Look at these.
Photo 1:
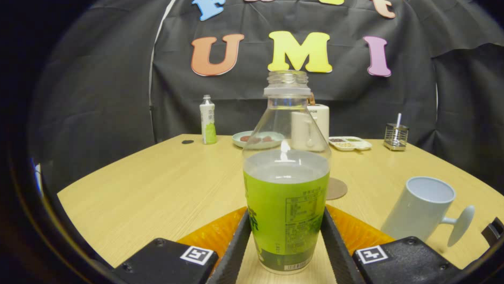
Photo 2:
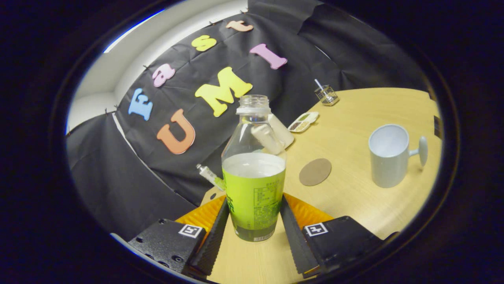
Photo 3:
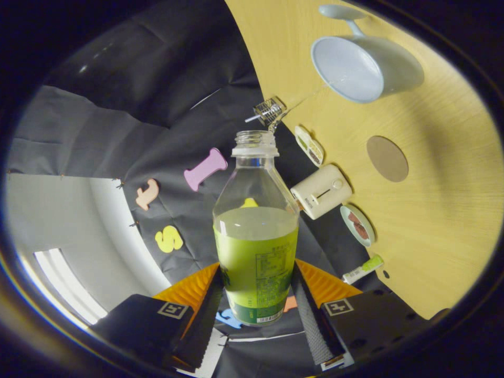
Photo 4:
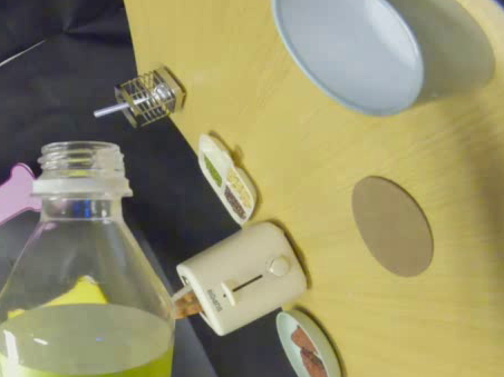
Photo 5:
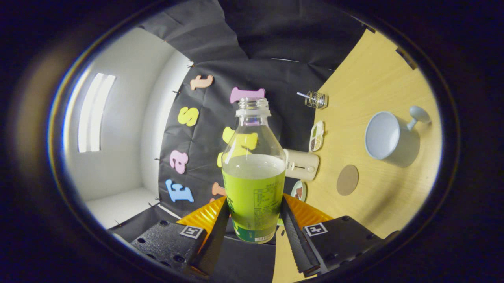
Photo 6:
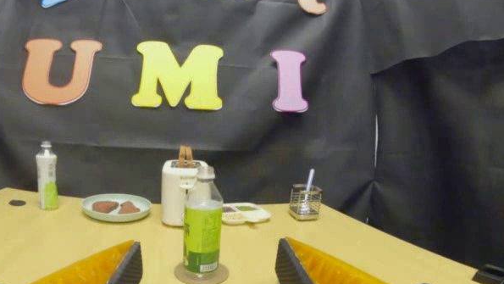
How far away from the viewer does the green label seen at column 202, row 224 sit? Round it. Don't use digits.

Thirty-nine centimetres

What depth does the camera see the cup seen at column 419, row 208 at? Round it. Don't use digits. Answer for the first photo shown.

Nine centimetres

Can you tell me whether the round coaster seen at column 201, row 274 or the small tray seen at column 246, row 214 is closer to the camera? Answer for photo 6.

The round coaster

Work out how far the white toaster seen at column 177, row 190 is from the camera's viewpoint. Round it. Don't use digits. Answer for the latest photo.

Sixty-three centimetres

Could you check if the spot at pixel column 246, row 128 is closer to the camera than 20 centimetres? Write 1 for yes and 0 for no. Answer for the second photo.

1

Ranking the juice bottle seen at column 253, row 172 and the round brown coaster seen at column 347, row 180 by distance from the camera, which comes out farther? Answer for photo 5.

The round brown coaster

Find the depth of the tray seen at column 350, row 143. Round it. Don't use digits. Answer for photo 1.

Fifty-six centimetres

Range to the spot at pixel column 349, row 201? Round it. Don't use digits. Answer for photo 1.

Twenty-five centimetres

